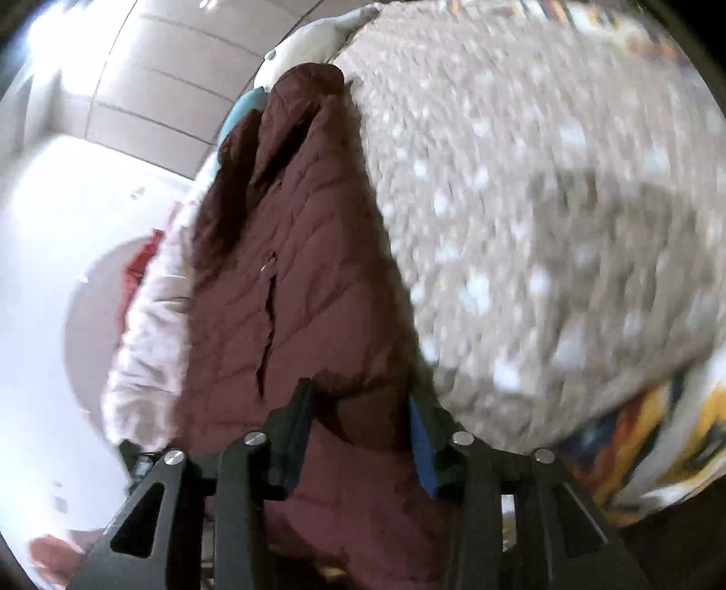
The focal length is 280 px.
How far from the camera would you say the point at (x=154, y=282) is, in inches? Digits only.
29.9
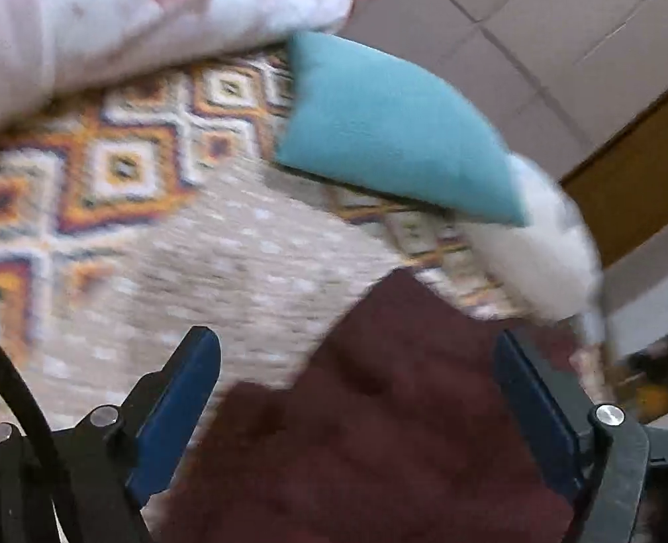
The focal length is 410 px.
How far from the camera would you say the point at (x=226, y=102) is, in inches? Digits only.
20.8
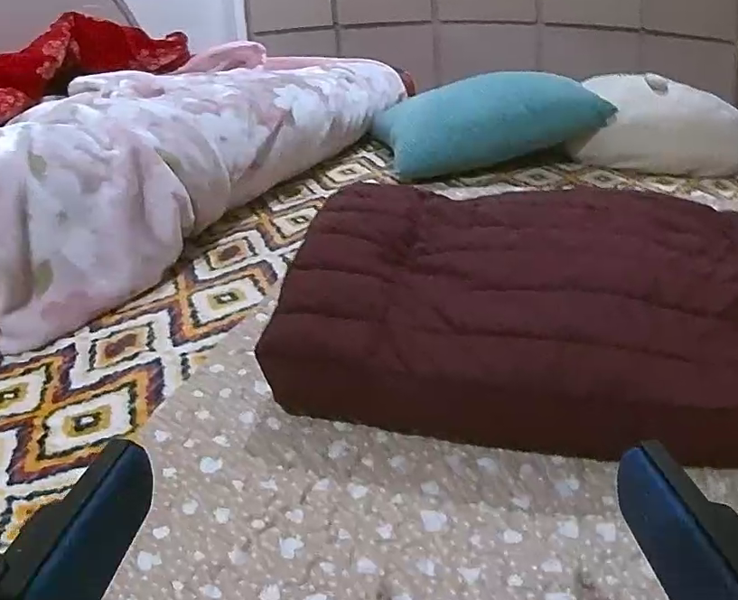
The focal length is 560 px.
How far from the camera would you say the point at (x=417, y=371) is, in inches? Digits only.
14.9
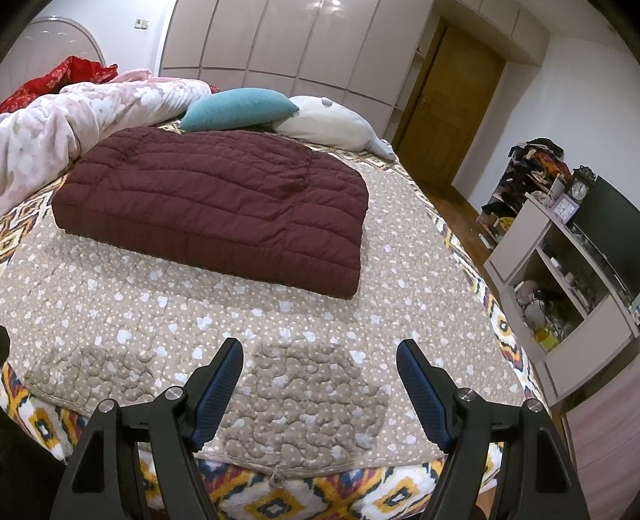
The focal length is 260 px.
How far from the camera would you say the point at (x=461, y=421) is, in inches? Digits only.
2.3
